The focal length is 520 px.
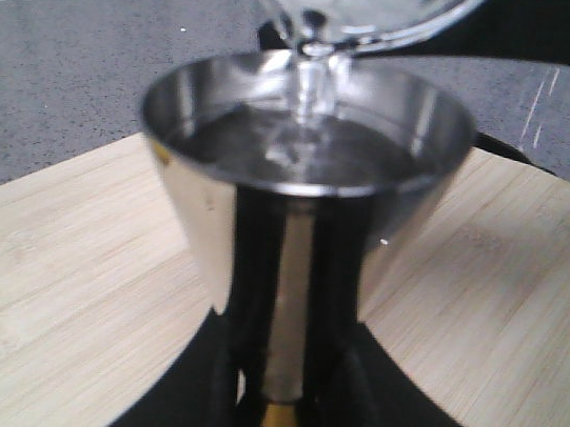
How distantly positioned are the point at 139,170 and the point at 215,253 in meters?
0.219

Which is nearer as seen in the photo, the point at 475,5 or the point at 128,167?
the point at 475,5

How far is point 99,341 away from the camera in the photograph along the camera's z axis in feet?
0.645

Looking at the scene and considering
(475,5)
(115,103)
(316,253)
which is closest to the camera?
(316,253)

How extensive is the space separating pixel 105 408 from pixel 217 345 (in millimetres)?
110

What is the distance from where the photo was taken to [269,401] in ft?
0.263

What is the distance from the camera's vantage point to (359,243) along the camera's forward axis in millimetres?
69

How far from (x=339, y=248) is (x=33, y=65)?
1.370 feet

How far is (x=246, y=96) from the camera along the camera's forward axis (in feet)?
0.323

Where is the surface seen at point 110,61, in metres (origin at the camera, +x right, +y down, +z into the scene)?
(-0.145, -0.126, 0.427)

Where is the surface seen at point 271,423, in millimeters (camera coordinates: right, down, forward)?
(-2, 35, 90)

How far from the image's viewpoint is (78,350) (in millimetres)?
193

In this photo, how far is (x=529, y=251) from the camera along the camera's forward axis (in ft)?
0.825

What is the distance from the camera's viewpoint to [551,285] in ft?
0.771

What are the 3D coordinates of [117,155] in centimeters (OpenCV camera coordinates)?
(-9.4, -3.3, 29.1)

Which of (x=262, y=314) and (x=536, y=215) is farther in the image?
(x=536, y=215)

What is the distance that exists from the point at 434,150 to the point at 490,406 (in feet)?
0.401

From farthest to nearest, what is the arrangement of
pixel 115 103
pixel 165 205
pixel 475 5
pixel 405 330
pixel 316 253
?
pixel 115 103 → pixel 165 205 → pixel 405 330 → pixel 475 5 → pixel 316 253

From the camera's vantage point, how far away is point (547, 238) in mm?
261

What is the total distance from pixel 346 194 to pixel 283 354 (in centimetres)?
3.3

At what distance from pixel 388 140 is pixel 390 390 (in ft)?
0.152

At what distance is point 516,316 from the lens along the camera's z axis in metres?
0.220

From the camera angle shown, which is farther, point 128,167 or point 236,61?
point 128,167
